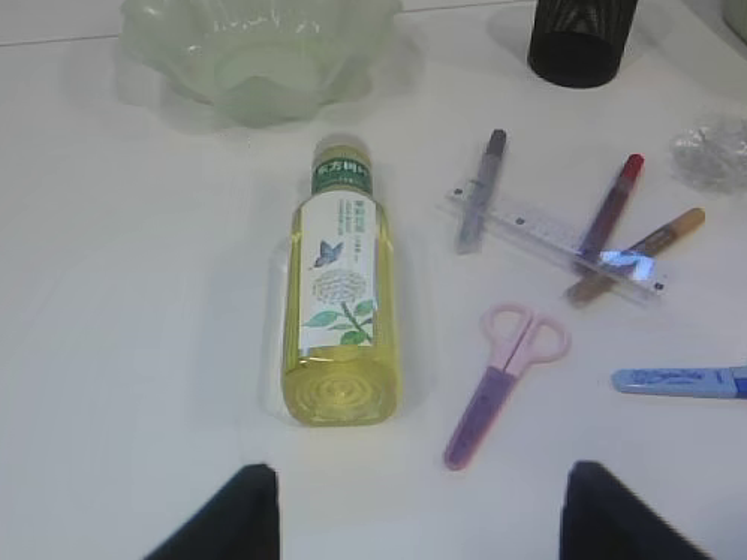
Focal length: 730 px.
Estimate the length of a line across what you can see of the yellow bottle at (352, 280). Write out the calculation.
Actual size ~ 5.7 cm
Endpoints: (289, 280), (392, 280)
Apparent size = 392 - 289 = 103 px
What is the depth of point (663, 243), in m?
0.498
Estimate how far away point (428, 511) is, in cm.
37.8
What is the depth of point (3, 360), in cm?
43.4
